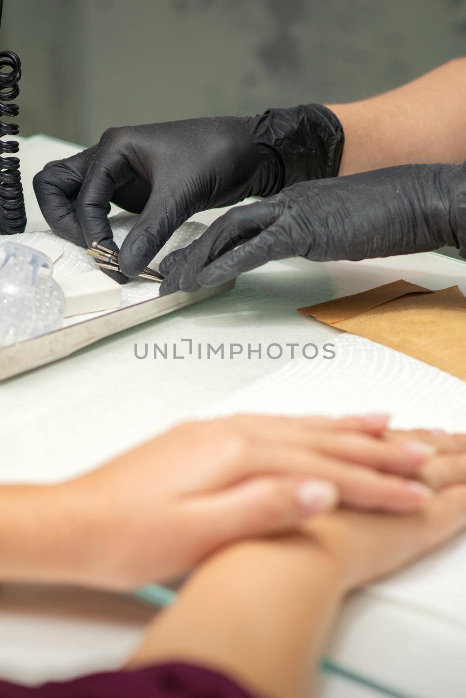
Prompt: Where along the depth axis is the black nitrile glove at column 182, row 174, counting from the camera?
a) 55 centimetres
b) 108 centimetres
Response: a) 55 centimetres

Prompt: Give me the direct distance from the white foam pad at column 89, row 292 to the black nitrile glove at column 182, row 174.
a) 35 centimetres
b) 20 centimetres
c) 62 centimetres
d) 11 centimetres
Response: d) 11 centimetres

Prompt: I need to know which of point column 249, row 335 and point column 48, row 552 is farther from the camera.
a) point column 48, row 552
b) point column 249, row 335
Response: b) point column 249, row 335

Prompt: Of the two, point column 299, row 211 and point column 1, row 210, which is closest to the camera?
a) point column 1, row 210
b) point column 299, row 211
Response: b) point column 299, row 211

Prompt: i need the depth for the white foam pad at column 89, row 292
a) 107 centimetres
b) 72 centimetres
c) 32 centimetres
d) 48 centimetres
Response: d) 48 centimetres

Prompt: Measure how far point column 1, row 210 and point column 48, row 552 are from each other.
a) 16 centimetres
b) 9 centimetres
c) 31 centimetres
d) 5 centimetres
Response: c) 31 centimetres

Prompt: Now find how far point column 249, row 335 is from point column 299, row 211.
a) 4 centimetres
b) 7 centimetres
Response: b) 7 centimetres

